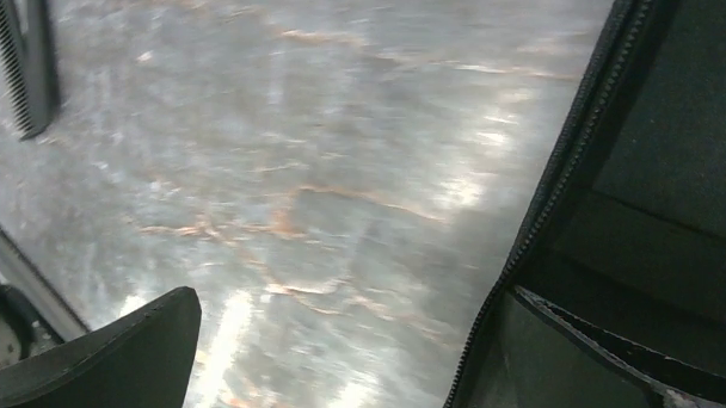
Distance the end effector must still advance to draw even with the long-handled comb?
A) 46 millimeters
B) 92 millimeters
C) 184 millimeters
C

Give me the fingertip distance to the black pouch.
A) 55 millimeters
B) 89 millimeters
B

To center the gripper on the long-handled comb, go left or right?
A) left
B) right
A

